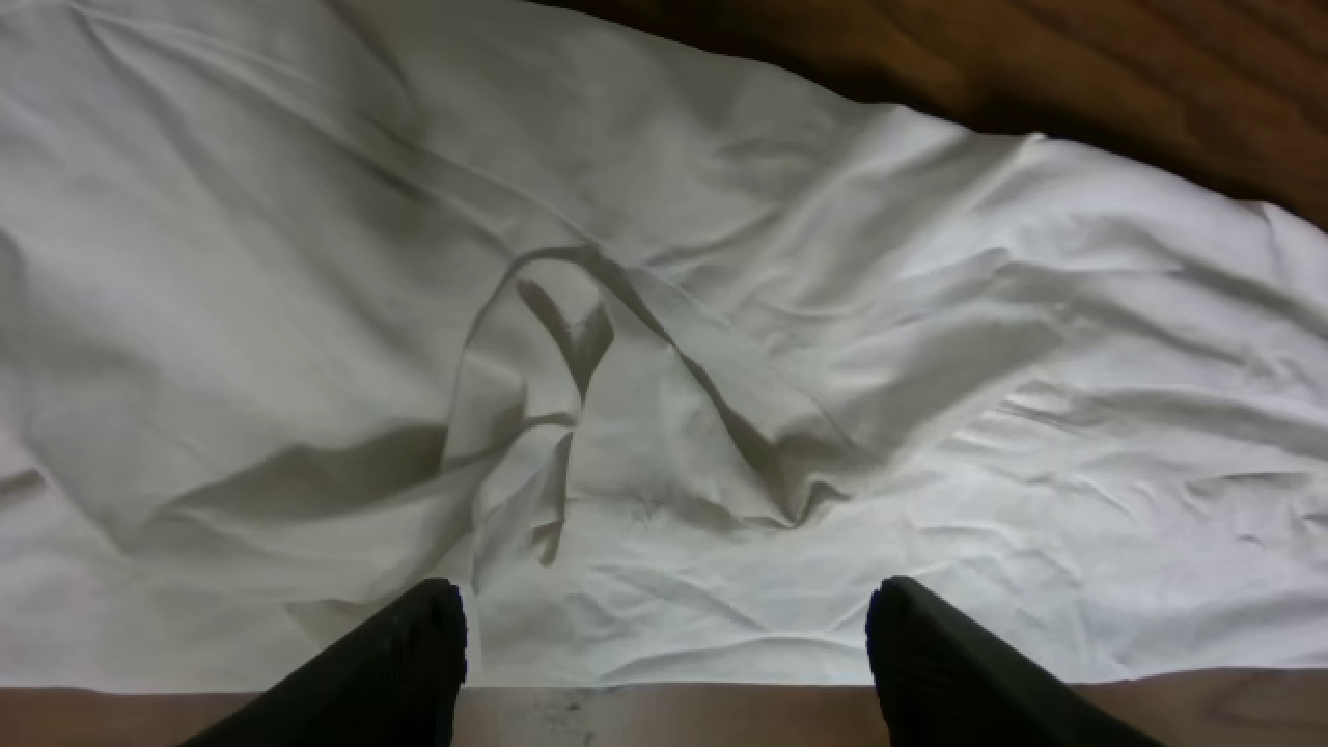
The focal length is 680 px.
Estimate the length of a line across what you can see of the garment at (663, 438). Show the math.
Actual span: about 19.2 cm
Endpoints: (663, 42), (663, 679)
Span in pixels = 679 - 42 = 637 px
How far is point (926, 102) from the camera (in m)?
0.186
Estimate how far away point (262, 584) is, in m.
0.164
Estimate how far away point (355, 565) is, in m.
0.170
